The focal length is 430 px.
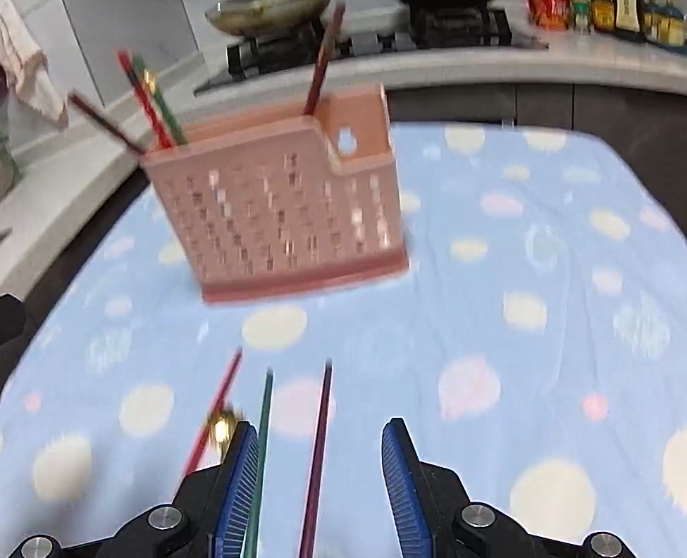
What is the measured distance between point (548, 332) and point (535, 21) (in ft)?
3.580

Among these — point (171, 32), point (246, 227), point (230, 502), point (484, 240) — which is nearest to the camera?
point (230, 502)

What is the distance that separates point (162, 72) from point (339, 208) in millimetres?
980

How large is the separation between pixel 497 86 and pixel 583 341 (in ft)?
2.004

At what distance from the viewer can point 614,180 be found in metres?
0.435

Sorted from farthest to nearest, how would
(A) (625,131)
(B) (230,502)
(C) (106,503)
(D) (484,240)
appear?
(A) (625,131) > (D) (484,240) > (C) (106,503) > (B) (230,502)

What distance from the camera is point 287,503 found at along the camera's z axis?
0.741 ft

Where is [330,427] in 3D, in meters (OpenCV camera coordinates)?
(-0.008, 0.092, 0.262)

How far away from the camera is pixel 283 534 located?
0.693ft

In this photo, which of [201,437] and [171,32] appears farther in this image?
[171,32]

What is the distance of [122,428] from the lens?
11.19 inches

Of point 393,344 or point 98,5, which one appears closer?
point 393,344

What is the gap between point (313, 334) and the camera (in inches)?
12.91

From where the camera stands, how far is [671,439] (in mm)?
205

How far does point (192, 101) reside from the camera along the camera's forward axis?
831 millimetres

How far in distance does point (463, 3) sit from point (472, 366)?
897 millimetres

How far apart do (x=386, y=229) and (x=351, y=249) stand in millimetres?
32

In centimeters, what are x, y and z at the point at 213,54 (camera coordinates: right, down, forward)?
(-40.8, -74.2, 124.6)

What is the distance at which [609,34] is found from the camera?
906mm

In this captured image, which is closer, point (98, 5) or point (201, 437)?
point (201, 437)

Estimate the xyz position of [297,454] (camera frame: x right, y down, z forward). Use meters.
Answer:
(-0.027, 0.107, 0.251)

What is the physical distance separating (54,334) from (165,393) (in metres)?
0.189

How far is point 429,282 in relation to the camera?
1.148 ft
